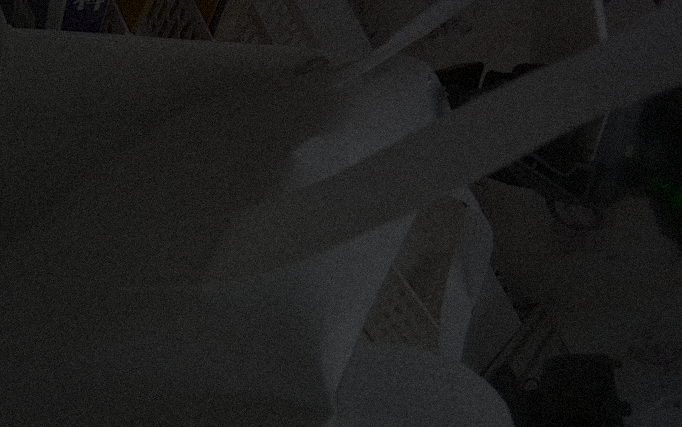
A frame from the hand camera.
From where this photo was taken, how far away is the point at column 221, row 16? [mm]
Around 344 millimetres
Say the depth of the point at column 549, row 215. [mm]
Around 800 millimetres
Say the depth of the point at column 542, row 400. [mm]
Around 491 millimetres
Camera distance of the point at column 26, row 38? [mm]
Around 240 millimetres
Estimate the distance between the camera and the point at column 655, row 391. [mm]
Around 422 millimetres
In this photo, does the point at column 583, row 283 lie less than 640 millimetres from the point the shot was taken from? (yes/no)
No
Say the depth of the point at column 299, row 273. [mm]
Around 101 millimetres
